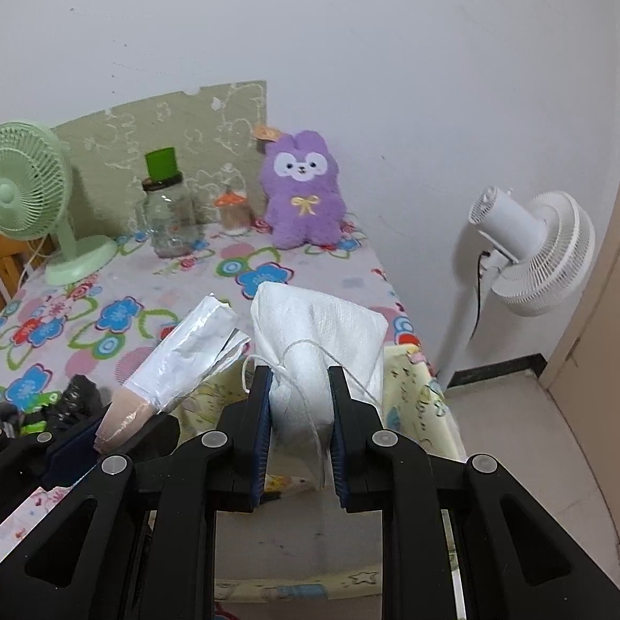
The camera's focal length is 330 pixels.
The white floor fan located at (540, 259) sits 0.502 metres from the camera.
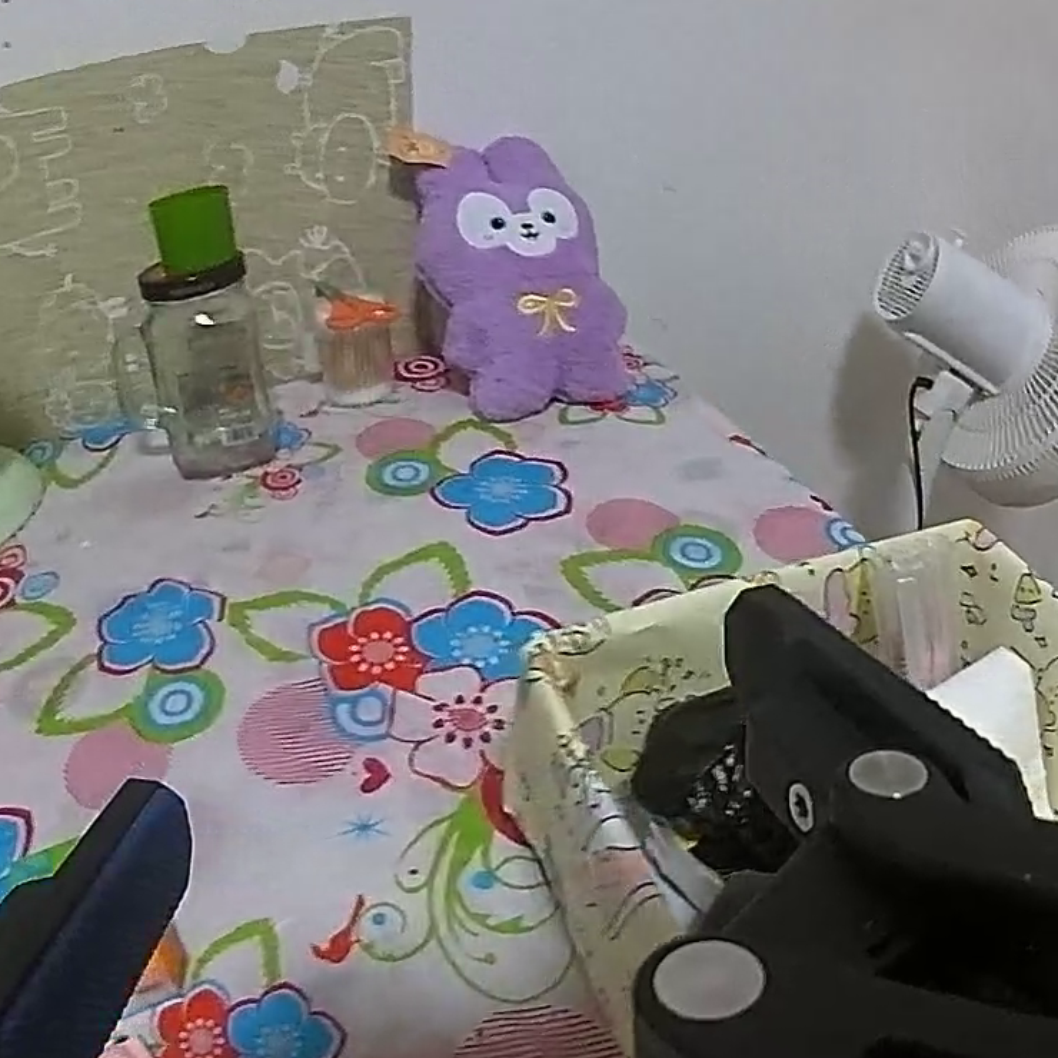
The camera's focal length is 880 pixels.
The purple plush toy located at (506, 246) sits 0.594 metres from the camera.
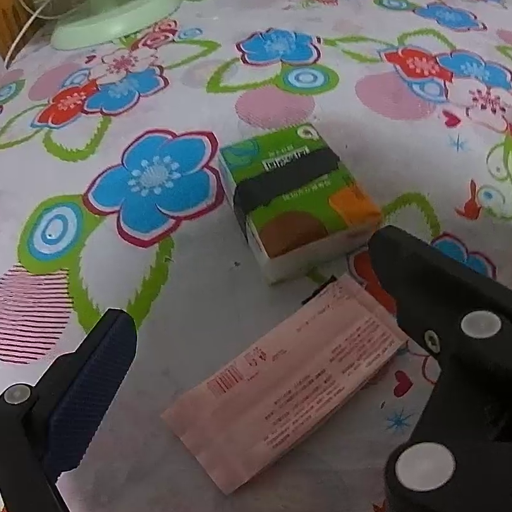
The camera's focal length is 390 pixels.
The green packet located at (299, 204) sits 0.165 metres from the camera.
